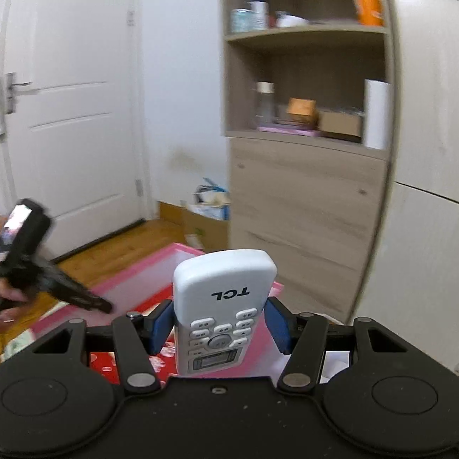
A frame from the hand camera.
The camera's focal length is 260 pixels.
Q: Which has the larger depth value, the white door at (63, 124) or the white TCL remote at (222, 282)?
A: The white door is the more distant one.
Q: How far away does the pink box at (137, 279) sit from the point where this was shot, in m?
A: 0.403 m.
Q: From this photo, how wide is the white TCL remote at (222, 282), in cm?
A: 4.3 cm wide.
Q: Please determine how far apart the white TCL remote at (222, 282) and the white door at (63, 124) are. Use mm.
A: Estimated: 1379 mm.
